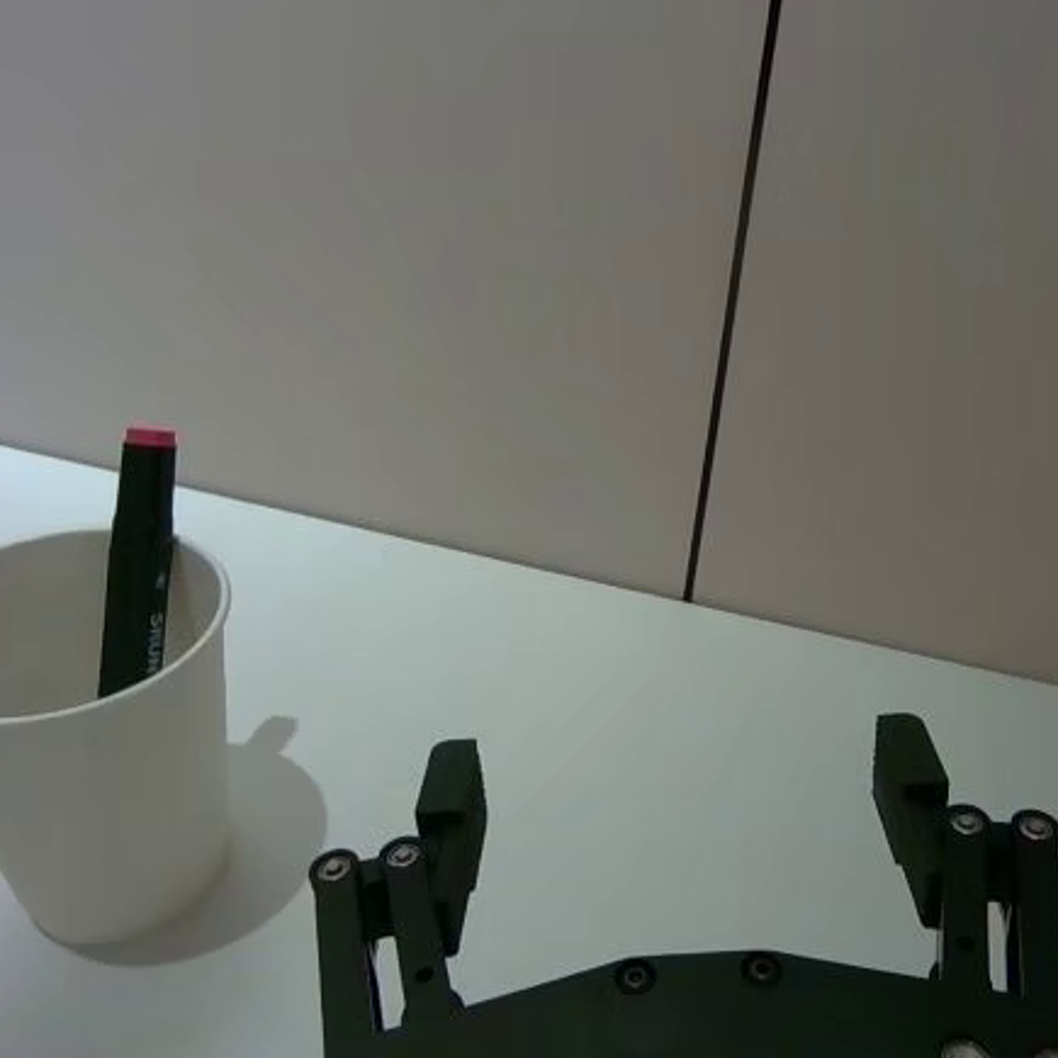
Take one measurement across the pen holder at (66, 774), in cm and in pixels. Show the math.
Physical span: about 13.2 cm
Opposite edges: (57, 533), (57, 940)
Apparent span = 940 - 533 = 407 px
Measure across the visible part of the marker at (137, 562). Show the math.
Physical span: about 1.9 cm
Opposite edges: (107, 561), (170, 565)
Apparent span = sqrt((170 - 107)^2 + (565 - 561)^2) = 63 px
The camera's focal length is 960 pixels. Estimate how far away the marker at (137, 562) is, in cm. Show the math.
Depth = focal length * physical span / apparent span = 960 * 1.9 / 63 = 29.0 cm
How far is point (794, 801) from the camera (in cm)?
40.3
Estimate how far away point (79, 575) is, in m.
0.311
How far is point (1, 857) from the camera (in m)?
0.284
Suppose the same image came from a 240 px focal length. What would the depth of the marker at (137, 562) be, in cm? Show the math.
Depth = focal length * physical span / apparent span = 240 * 1.9 / 63 = 7.2 cm
